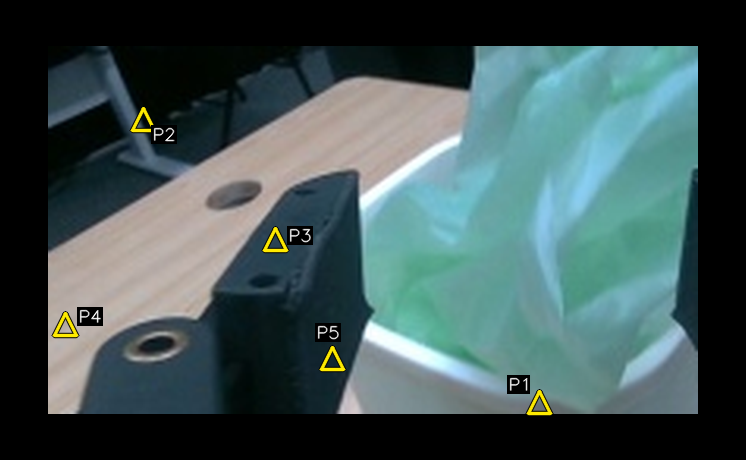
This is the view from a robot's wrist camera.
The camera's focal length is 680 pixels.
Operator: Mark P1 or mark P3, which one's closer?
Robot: Mark P3
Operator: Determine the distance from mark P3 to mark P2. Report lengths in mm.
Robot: 2521 millimeters
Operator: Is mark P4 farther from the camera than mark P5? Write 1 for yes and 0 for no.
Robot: 1
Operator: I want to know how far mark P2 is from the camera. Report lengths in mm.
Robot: 2462 millimeters
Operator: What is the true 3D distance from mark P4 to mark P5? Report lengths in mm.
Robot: 468 millimeters
